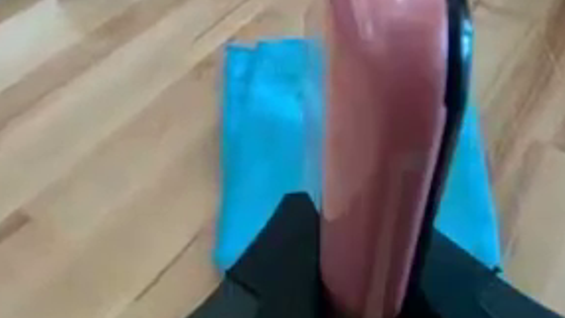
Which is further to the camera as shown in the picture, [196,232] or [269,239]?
[196,232]

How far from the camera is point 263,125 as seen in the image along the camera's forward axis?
1.278 feet

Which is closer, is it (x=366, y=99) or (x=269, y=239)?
(x=366, y=99)

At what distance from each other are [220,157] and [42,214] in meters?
0.106

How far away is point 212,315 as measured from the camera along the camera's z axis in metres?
0.067

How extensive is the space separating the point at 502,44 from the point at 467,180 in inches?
6.68

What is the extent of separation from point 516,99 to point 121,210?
27.5 cm

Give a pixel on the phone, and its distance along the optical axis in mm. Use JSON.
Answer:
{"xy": [386, 56], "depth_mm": 54}

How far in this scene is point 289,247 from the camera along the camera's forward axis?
8.4cm

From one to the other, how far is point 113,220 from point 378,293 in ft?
0.994

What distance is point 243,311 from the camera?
6.8 cm

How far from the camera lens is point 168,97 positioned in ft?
1.409

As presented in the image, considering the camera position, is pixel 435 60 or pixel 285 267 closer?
pixel 435 60

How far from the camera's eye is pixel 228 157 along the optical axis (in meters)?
0.378

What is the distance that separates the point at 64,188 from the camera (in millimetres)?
373

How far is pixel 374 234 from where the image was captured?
0.066m

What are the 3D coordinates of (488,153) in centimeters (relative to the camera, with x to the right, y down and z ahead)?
(13.1, -0.4, 40.6)

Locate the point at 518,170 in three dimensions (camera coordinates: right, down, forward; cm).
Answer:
(14.7, 0.7, 39.7)
